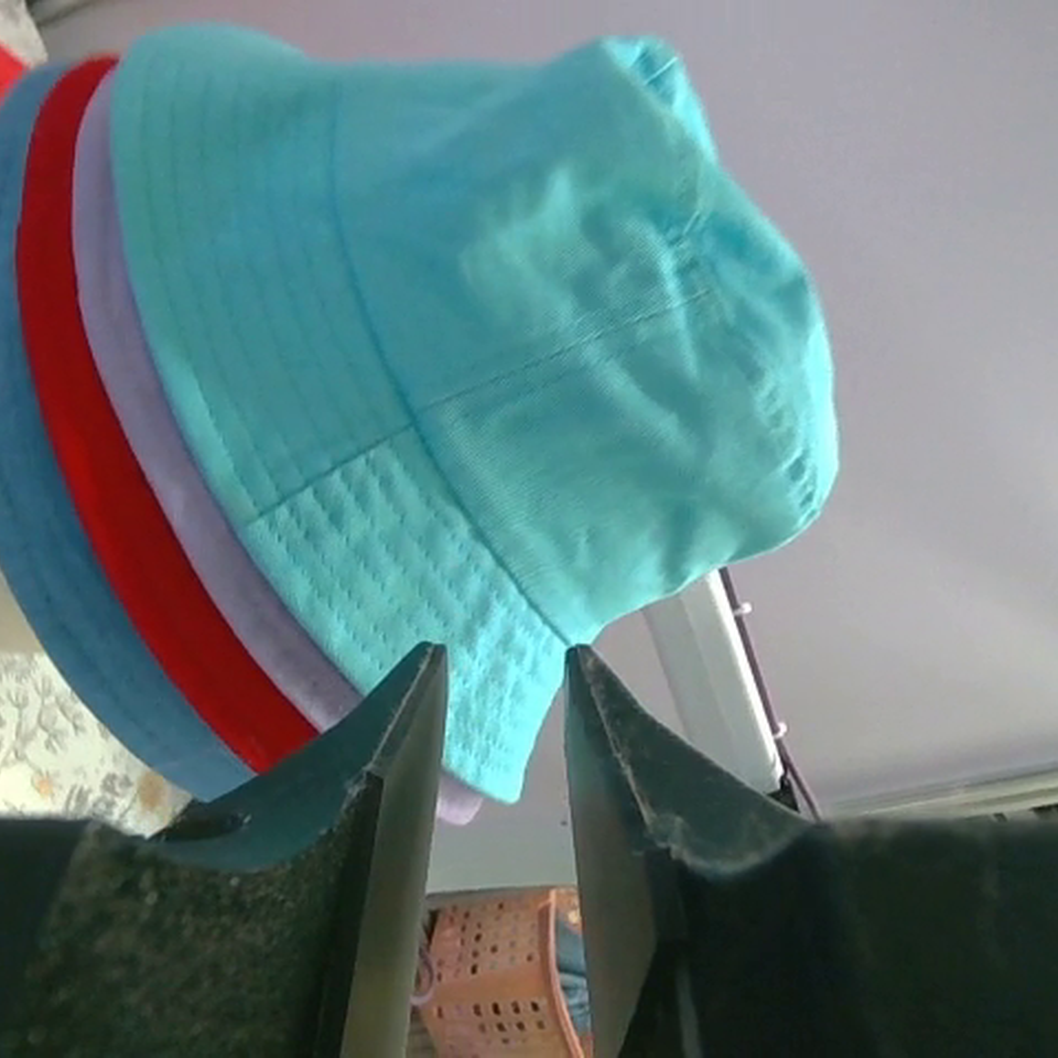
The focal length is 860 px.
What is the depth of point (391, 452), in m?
0.20
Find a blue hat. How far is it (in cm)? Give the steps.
Position in the image: (494, 353)
Edge pixels: (210, 489), (728, 178)
Size in pixels = √((728 − 210)² + (489 − 178)²) = 604 px
Real size ≈ 13.9 cm
Depth = focal length × real size ÷ size in pixels = 860 × 13.9 ÷ 604 = 19.8 cm
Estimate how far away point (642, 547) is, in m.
0.23
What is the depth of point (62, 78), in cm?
21.6
